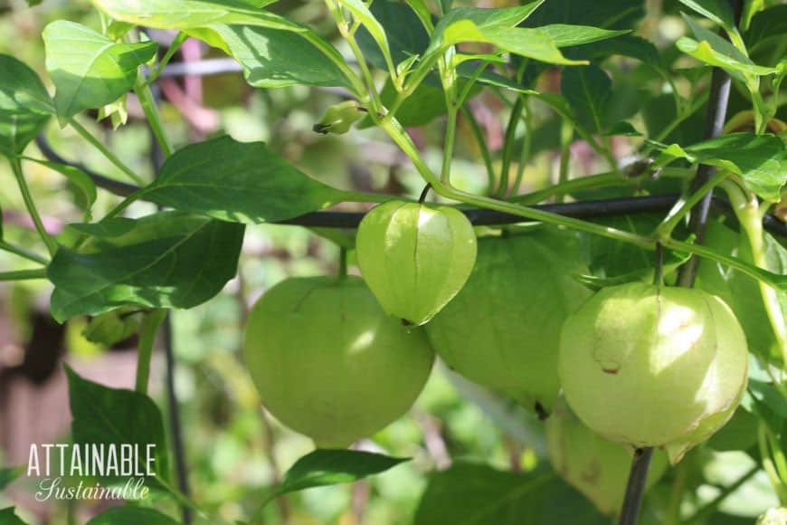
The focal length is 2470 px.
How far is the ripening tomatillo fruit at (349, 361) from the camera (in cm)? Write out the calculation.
Opposite edges: (244, 358), (433, 358)
Physical size ≈ 5.5 cm
Size in the image = 433 - 244 = 189 px
Depth = focal length · physical size / size in the image = 2470 · 5.5 / 189 = 71.9 cm
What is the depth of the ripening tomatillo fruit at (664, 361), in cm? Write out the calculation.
Opposite edges: (557, 369), (749, 369)
Physical size ≈ 4.9 cm
Size in the image = 749 - 557 = 192 px
Depth = focal length · physical size / size in the image = 2470 · 4.9 / 192 = 63.0 cm
